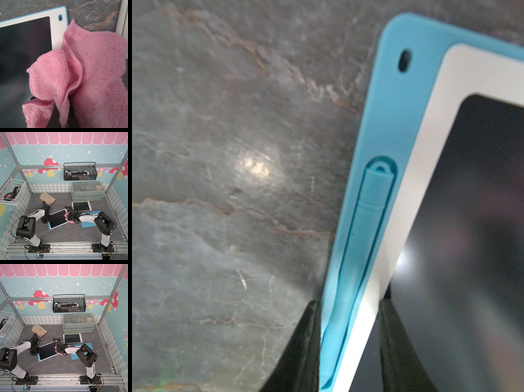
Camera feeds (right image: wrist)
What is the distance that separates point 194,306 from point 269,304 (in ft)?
0.109

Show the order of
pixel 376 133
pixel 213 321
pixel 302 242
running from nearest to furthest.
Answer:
pixel 376 133 → pixel 302 242 → pixel 213 321

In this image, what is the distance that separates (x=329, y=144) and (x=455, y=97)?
0.122 ft

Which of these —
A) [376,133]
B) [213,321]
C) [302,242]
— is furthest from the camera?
[213,321]

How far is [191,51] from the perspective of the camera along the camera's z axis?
6.1cm

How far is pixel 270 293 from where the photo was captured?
0.099m

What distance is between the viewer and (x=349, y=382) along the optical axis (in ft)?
0.400

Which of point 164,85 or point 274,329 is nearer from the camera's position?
point 164,85

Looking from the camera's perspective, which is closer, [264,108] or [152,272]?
[264,108]

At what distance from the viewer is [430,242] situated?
0.081m

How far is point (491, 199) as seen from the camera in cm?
7.1

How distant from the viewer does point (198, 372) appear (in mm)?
131

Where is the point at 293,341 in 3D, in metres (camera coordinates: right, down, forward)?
(-0.011, 0.043, 0.075)

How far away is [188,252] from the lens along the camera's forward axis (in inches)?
3.63

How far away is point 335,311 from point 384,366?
0.086ft

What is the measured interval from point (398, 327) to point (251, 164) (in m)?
0.070

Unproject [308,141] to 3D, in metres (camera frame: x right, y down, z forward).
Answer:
(-0.005, -0.015, 0.068)

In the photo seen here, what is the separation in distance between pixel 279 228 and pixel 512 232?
3.32 inches

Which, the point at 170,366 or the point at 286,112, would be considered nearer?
the point at 286,112

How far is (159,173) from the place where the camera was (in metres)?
0.078

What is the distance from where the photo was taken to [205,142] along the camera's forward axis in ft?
0.235

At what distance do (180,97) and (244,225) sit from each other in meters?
0.042

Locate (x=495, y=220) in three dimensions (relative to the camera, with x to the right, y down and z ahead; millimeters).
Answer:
(59, 8, 75)
